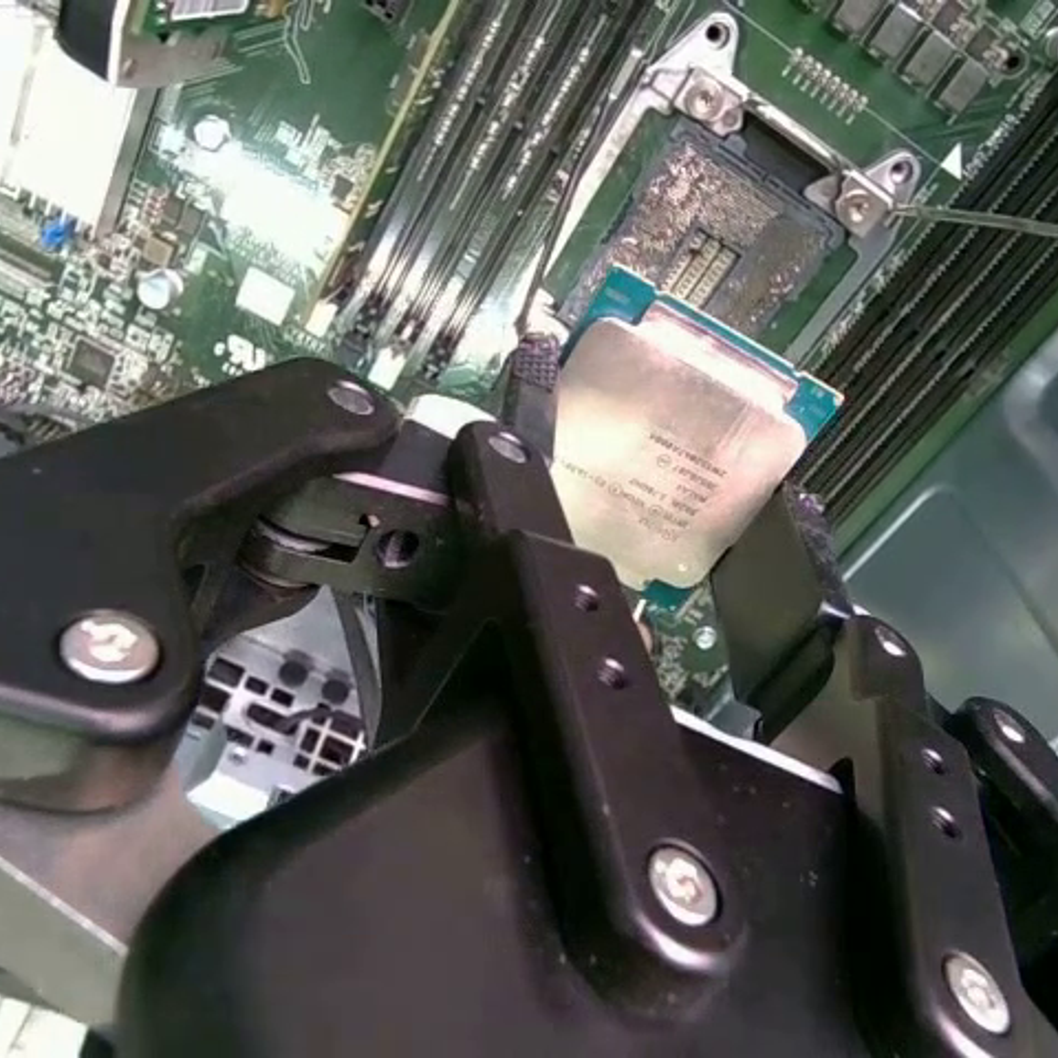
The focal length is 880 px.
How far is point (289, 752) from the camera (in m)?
0.301
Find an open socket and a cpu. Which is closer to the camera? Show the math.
Open socket: pixel (735, 210), depth: about 21.8 cm
Cpu: pixel (682, 441), depth: about 14.4 cm
Compare the depths: 14.4 < 21.8
Answer: cpu
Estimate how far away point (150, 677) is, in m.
0.061
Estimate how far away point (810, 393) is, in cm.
14.5
